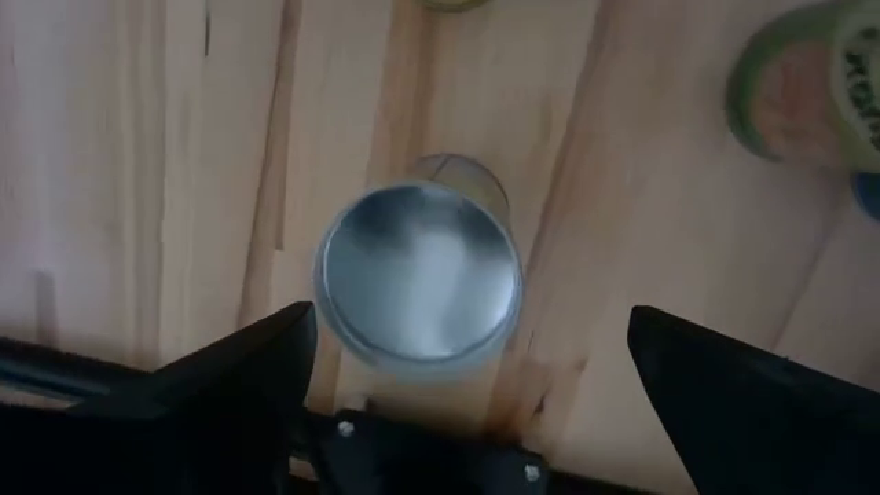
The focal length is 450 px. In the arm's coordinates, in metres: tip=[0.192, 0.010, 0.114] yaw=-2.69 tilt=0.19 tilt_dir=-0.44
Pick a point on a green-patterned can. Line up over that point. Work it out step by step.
Green-patterned can: at (805, 77)
Where the gripper would land: (487, 290)
Offset right in the picture ≈ 0.110 m
Offset up in the picture ≈ 0.069 m
Picture right, in the arm's axes = (cos(yaw), sin(yaw)) = (cos(-2.69), sin(-2.69)) = (-0.900, -0.436)
Picture up, in the arm's axes = (-sin(yaw), cos(yaw)) = (0.436, -0.900)
Move = offset right * picture right + offset up * picture up = 0.110 * (-0.900, -0.436) + 0.069 * (0.436, -0.900) = (-0.069, -0.110) m
Target = tip + move = (0.192, 0.010) + (-0.069, -0.110) = (0.123, -0.100) m
Length of the move = sqrt((-0.069)^2 + (-0.110)^2) = 0.130 m
Lined up before moving (within 0.02 m)? 0.130 >= 0.02, so no
